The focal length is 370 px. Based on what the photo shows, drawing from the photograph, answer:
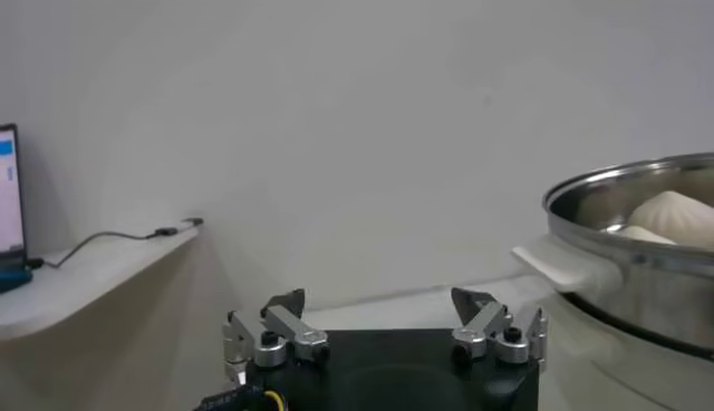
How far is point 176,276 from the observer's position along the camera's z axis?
0.719 m

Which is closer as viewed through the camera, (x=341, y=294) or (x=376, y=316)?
(x=376, y=316)

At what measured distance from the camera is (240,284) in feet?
2.348

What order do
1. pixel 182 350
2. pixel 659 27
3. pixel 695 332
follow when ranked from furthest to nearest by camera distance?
pixel 182 350 → pixel 659 27 → pixel 695 332

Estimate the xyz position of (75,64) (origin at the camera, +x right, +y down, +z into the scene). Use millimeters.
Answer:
(-515, -260, 654)

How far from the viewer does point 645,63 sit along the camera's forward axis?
0.586 m

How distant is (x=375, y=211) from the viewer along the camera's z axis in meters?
0.671

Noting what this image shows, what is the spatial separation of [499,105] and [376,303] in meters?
0.411

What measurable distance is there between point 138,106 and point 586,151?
0.797 meters

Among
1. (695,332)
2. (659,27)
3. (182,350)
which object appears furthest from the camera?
(182,350)

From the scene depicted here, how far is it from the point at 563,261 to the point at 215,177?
0.589 meters

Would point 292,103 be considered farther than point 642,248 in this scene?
Yes

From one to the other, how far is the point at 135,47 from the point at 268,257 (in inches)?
17.35

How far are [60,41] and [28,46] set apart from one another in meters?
0.061

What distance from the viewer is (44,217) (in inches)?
28.28

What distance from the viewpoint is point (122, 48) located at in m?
0.642

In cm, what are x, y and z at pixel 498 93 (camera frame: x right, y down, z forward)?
(23.1, -19.3, 61.2)

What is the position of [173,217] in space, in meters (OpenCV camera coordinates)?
(-0.359, 0.016, 0.699)

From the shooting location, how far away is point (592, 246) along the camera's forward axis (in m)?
0.275

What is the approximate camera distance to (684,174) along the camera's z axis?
0.409 m

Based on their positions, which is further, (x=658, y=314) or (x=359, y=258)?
(x=359, y=258)

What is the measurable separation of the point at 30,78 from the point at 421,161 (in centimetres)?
72.7

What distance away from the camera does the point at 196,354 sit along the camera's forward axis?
0.748 m
